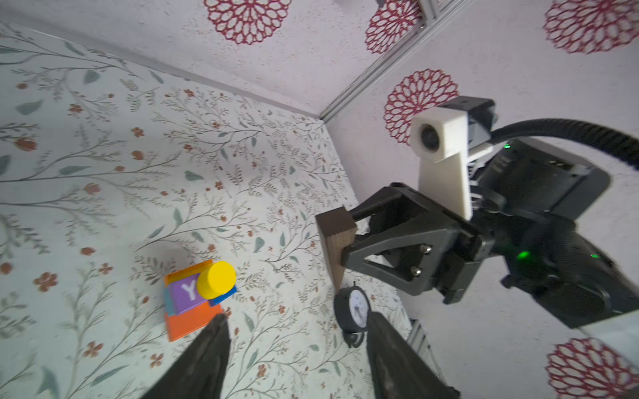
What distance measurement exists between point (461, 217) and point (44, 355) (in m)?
0.391

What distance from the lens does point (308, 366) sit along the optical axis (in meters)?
0.388

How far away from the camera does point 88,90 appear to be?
324 millimetres

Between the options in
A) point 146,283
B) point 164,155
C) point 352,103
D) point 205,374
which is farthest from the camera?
point 352,103

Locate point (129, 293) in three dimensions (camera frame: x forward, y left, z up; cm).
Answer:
(26.7, 20.4, -10.8)

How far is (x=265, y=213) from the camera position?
1.512ft

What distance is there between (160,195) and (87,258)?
0.365ft

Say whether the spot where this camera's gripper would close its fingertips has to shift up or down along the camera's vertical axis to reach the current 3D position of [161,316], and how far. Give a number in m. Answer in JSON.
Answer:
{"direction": "down", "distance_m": 0.088}

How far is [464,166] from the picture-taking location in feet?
0.554

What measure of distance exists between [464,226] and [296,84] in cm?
62.7

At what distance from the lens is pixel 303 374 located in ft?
1.234

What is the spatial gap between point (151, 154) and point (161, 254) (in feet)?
0.487

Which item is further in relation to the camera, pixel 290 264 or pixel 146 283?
pixel 290 264

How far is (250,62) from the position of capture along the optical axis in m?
0.554

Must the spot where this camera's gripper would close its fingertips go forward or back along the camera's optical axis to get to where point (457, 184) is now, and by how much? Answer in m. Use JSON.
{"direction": "forward", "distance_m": 0.085}

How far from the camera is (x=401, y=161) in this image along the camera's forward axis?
2.398ft

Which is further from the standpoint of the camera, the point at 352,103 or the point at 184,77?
the point at 352,103

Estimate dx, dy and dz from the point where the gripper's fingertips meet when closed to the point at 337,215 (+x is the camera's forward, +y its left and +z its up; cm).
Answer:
(8.7, -3.0, 3.7)

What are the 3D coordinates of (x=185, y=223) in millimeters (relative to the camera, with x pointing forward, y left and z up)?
(344, 177, -38)

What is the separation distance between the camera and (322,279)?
49.6 cm

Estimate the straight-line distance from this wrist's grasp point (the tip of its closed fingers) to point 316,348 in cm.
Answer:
38.5

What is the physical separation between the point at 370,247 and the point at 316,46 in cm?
58.2

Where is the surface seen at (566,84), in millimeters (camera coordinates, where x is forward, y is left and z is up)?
(497, -590, 235)

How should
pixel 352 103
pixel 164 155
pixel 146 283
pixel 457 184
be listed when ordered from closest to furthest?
1. pixel 457 184
2. pixel 146 283
3. pixel 164 155
4. pixel 352 103

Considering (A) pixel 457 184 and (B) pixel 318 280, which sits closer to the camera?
(A) pixel 457 184

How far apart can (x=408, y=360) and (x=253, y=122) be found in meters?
0.551

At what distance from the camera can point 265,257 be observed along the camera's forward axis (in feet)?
1.372
